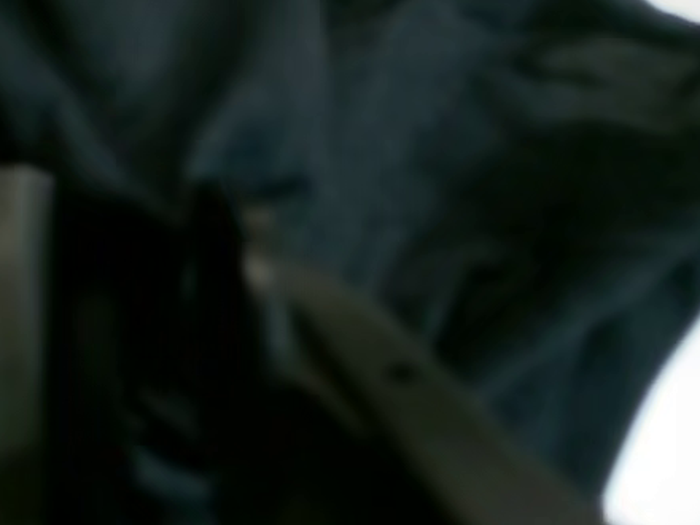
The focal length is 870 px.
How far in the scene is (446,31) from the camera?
0.525 ft

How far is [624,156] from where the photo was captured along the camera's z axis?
0.17 meters

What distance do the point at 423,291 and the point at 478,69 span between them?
0.04 m

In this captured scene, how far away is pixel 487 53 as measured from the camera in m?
0.17

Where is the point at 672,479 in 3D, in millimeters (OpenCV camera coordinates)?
(60, 43, 190)

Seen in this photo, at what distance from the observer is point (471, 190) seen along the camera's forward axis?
0.523 ft

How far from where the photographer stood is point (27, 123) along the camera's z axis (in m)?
0.12

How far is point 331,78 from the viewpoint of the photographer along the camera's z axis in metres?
0.15

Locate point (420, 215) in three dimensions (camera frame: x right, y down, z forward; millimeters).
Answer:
(11, -8, 156)

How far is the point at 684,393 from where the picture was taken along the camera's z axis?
19.3 centimetres

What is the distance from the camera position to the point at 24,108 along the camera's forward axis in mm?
124

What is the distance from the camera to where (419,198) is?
6.14 inches

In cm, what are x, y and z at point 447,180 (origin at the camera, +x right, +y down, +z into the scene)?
(1.5, -1.4, 15.8)
